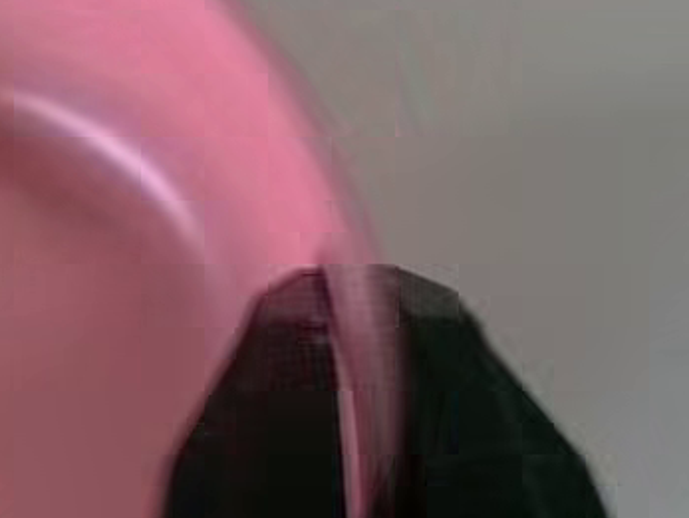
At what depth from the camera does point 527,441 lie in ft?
0.22

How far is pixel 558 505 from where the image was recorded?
64mm

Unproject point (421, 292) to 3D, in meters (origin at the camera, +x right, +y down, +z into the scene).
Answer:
(0.008, 0.003, 0.082)

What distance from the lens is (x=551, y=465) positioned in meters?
0.07

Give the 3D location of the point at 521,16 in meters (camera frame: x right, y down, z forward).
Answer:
(0.029, -0.040, 0.132)

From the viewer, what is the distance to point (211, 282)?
11.4cm

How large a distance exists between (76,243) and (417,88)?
5.9 centimetres

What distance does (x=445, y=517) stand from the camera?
0.06 m

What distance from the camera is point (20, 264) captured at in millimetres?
117

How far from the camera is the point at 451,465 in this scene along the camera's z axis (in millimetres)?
65

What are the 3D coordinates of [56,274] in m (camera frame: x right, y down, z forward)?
(-0.044, 0.002, 0.116)

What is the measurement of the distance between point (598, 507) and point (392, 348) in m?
0.02

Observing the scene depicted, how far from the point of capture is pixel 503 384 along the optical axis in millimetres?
71

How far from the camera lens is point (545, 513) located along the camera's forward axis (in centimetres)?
6.3
